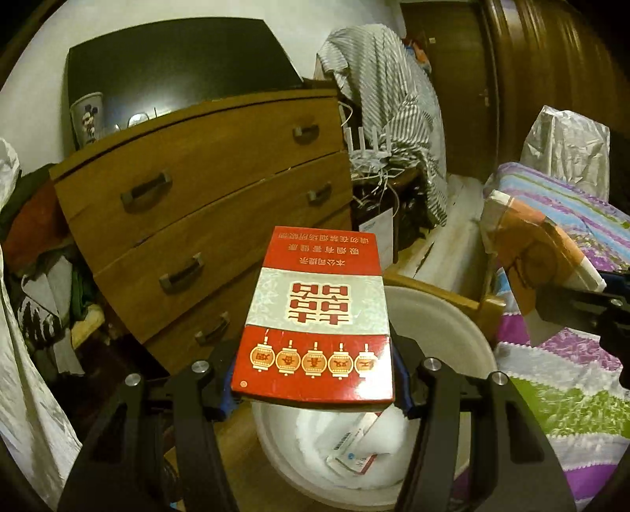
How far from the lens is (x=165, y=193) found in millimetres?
370

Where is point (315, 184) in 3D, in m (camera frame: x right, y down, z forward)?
(-0.006, -0.220, 0.670)

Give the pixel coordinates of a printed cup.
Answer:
(87, 118)

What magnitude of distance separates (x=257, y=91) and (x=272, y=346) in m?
0.836

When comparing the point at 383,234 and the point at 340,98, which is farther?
the point at 340,98

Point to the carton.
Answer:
(532,256)

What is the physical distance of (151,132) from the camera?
0.310 metres

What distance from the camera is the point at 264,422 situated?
175 millimetres

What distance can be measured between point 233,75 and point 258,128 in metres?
0.337

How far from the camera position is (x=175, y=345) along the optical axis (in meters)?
0.463

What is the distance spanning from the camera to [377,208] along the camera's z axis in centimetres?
94.4

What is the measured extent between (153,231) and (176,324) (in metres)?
0.214

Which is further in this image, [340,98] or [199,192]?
[340,98]

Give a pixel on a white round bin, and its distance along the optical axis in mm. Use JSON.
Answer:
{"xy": [441, 327], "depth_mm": 254}

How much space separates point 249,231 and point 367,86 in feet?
3.609

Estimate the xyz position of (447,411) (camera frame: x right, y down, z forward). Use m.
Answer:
(0.037, 0.043, 0.052)

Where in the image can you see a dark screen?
[177, 66]

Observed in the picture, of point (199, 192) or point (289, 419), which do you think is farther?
point (199, 192)

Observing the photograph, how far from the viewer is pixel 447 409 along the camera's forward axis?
0.053 meters

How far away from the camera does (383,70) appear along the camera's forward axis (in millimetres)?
961

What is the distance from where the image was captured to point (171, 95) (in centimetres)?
43.4
